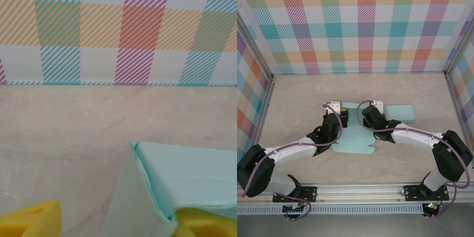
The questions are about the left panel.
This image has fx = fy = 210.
Compute the distance between the fingertips and the paper box seen at (205, 173). Roughly is fine.
Approximately 0.04 m

